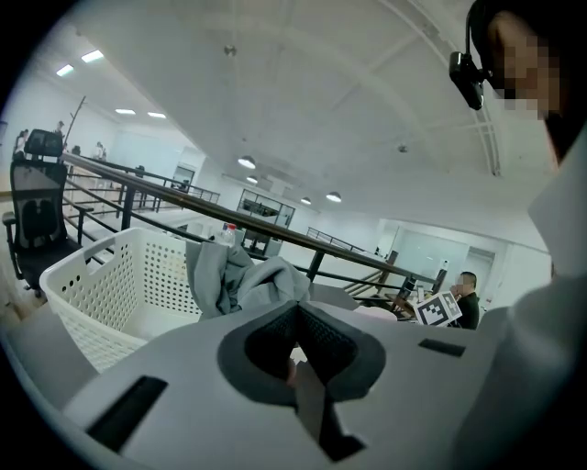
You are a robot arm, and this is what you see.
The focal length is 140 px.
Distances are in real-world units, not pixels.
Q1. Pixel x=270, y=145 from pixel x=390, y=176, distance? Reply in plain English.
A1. A string stretched from pixel x=270, y=145 to pixel x=390, y=176 would measure 13.3 feet.

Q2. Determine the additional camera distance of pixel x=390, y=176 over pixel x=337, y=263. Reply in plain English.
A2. The front-to-back separation from pixel x=337, y=263 back to pixel x=390, y=176 is 2.5 feet.

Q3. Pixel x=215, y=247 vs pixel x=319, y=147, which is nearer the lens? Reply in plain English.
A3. Looking at pixel x=215, y=247 and pixel x=319, y=147, the camera sits closer to pixel x=215, y=247.

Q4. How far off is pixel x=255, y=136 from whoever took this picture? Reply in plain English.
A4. From the lens, pixel x=255, y=136 is about 12.7 feet away.

